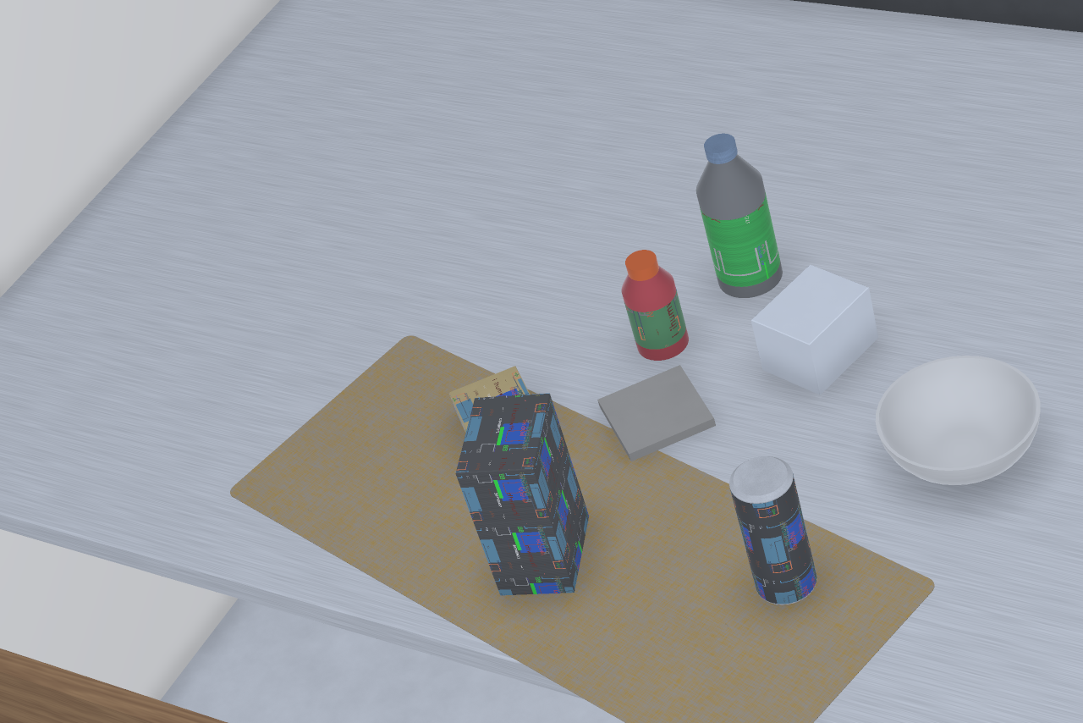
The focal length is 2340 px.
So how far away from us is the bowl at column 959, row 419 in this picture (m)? ~2.09 metres
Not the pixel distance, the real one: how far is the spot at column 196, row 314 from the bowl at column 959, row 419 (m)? ~0.84 metres
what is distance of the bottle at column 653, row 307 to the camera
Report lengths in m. ~2.21 metres
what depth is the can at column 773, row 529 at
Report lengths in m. ~1.92 metres
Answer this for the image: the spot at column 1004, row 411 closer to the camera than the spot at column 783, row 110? Yes
